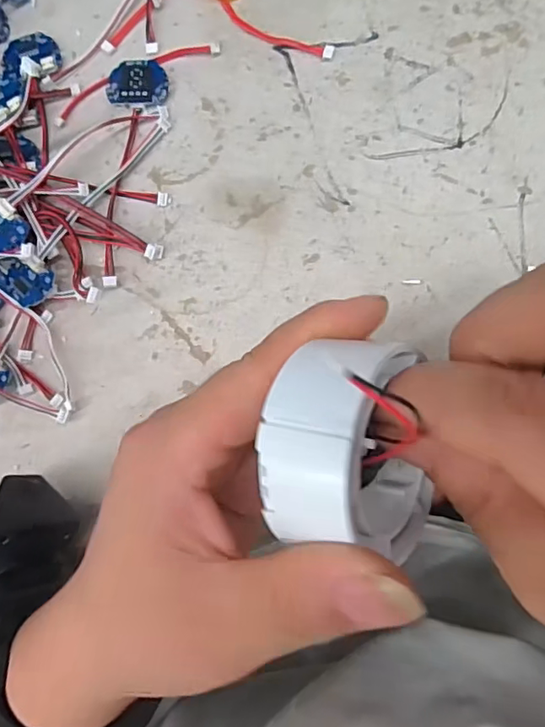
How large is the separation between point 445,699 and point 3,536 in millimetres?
174

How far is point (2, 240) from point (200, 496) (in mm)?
168

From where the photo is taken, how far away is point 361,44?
23.3cm

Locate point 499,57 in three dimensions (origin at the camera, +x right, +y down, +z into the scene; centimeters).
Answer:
(9.8, -13.3, 22.7)

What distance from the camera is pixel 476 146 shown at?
8.95 inches

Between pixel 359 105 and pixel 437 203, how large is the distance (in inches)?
2.23

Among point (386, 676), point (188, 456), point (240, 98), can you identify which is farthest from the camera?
point (240, 98)

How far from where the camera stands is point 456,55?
0.752ft

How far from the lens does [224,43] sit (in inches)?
9.33

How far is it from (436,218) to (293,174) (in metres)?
0.07

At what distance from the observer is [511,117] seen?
0.743 feet

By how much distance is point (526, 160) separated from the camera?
0.739ft

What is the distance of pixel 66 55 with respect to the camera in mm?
245

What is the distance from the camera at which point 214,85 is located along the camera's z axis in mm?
238

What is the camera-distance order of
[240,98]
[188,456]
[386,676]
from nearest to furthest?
[188,456]
[386,676]
[240,98]

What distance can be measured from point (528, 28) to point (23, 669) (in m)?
0.31

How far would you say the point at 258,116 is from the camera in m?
0.24

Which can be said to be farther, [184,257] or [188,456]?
[184,257]

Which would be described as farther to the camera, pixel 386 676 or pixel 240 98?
pixel 240 98

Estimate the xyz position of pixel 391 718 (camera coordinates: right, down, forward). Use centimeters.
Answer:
(4.1, 12.3, 19.0)

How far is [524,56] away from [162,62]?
6.33 inches

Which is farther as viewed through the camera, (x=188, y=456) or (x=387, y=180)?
(x=387, y=180)

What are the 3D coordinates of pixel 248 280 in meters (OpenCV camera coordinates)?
(-0.011, -0.037, 0.234)
